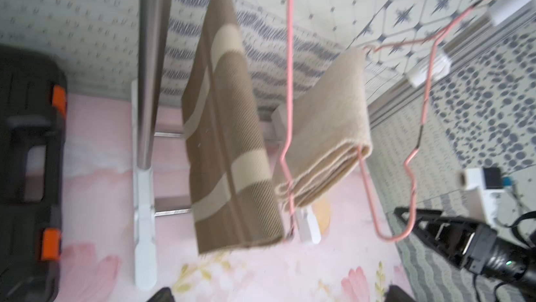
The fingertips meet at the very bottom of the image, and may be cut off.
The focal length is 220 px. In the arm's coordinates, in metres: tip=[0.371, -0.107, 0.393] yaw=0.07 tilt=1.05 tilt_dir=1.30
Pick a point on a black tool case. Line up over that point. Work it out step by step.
Black tool case: at (23, 294)
Going straight down, the gripper lands at: (173, 299)
Offset right in the picture ≈ -0.172 m
Offset up in the picture ≈ 0.004 m
Picture right, in the arm's axes = (cos(yaw), sin(yaw)) = (cos(0.07), sin(0.07)) = (0.998, 0.070)
Picture up, in the arm's axes = (-sin(yaw), cos(yaw)) = (-0.070, 0.998)
Move = offset right * picture right + offset up * picture up = -0.172 * (0.998, 0.070) + 0.004 * (-0.070, 0.998) = (-0.172, -0.008) m
Target = tip + move = (0.371, -0.107) + (-0.172, -0.008) = (0.199, -0.115) m
Length of the move = sqrt((-0.172)^2 + (-0.008)^2) = 0.172 m
Lined up before moving (within 0.02 m)? 0.172 >= 0.02, so no
